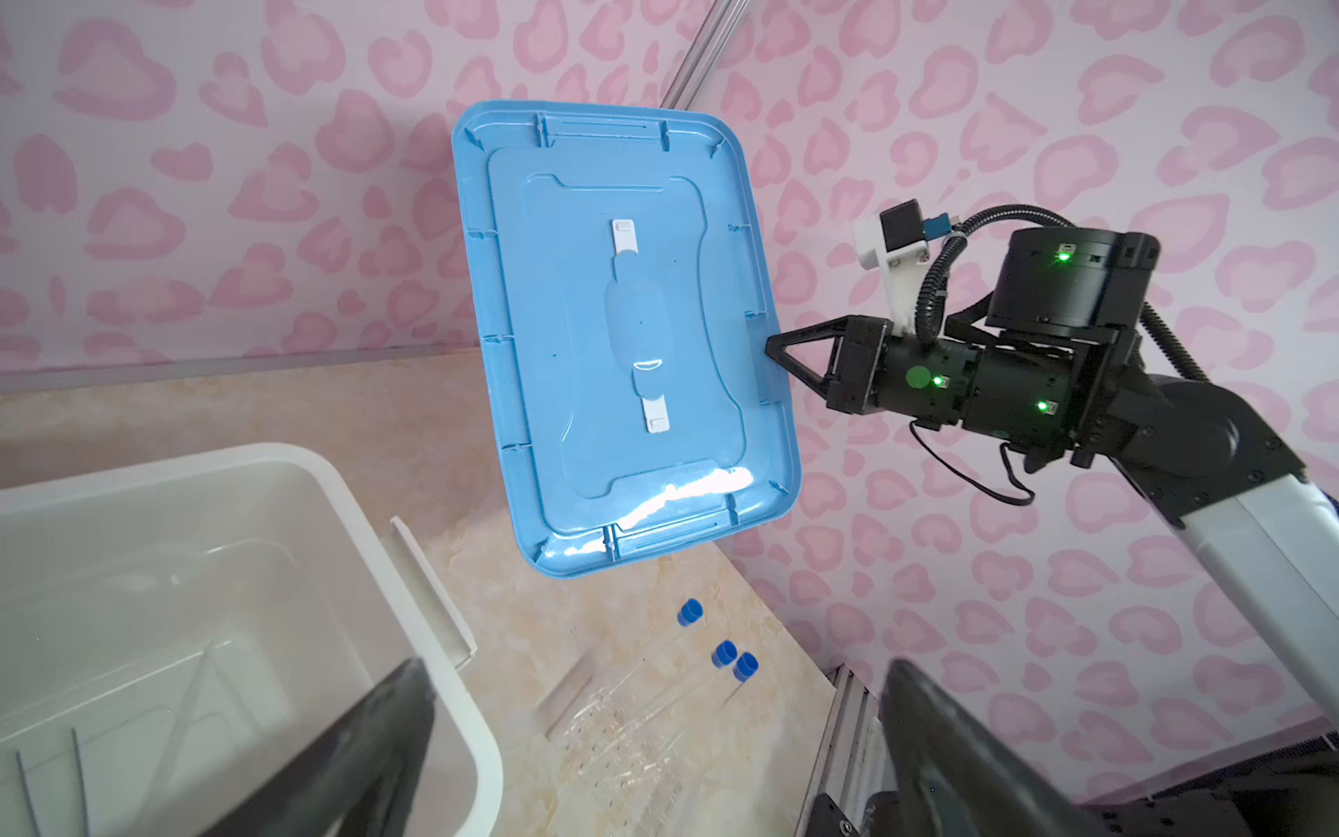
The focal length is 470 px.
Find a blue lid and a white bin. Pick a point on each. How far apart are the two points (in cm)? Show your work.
Blue lid: pixel (625, 312), depth: about 37.4 cm
White bin: pixel (211, 605), depth: about 31.2 cm
Difference across the image: about 33.5 cm
Depth difference = 37.4 - 31.2 = 6.2 cm
Straight-line distance = sqrt(difference across the image^2 + depth difference^2) = sqrt(33.5^2 + 6.2^2) = 34.1 cm
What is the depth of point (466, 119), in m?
0.338
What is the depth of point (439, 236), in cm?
59.5
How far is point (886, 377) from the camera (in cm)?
34.1
